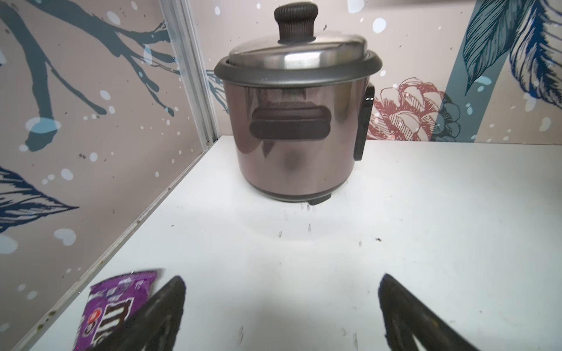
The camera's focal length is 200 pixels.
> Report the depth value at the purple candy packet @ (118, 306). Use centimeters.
18 centimetres
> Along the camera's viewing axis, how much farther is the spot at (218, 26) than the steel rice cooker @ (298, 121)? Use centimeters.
24 centimetres
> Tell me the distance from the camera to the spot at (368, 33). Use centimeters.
39 centimetres
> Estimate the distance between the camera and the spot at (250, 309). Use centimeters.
19 centimetres
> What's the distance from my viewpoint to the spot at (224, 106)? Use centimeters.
52 centimetres
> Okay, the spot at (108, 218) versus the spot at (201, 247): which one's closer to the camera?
the spot at (201, 247)
